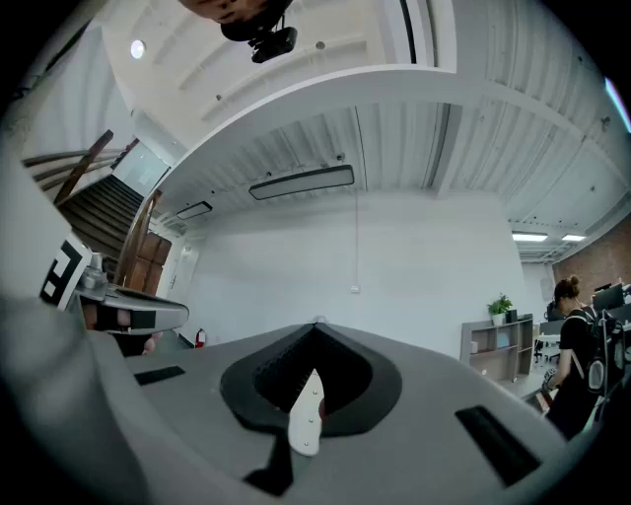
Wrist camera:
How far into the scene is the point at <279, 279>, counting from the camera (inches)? 67.4 in
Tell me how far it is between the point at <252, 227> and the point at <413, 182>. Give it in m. 2.373 m
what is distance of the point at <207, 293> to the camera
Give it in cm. 202.6 cm
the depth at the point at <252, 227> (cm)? 226.2 cm
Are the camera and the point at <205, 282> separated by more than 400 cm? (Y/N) N
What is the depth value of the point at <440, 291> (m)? 1.110 m
